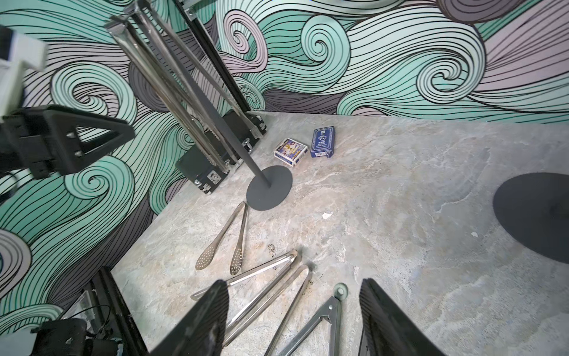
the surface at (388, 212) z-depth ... 402 millimetres.
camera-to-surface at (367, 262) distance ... 363 millimetres.
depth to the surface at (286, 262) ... 415 millimetres.
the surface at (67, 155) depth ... 228 millimetres.
